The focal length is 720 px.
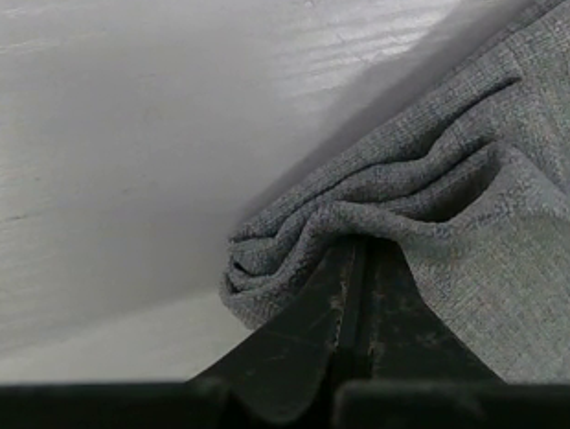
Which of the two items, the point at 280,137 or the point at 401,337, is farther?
the point at 280,137

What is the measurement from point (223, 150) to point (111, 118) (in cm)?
2.1

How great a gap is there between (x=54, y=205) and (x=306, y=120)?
48mm

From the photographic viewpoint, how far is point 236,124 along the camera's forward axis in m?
0.136

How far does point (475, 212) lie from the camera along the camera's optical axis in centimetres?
14.4

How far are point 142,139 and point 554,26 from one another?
8.2cm

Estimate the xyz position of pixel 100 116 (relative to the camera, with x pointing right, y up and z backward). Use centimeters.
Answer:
(-3.2, 1.7, -13.0)

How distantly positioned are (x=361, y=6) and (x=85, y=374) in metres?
0.093

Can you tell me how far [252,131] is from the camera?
13.7 centimetres

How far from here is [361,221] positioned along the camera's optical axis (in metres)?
0.141

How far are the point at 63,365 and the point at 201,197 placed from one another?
46 mm

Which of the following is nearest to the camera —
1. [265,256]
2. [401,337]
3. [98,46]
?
[401,337]

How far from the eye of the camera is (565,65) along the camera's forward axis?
0.467 ft

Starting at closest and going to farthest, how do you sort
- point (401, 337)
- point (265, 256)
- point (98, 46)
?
1. point (401, 337)
2. point (98, 46)
3. point (265, 256)

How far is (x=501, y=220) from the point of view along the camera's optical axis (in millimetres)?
151

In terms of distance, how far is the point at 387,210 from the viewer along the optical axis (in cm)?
14.5

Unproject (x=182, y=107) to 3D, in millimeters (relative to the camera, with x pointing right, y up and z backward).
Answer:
(-18, 19, -132)

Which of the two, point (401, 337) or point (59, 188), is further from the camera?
point (59, 188)

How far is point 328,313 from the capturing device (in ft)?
0.333

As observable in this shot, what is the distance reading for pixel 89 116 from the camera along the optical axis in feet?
0.427

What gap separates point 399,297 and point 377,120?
46 millimetres

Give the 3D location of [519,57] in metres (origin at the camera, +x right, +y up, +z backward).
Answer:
(0.047, 0.031, -0.138)

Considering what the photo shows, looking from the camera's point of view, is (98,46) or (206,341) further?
(206,341)
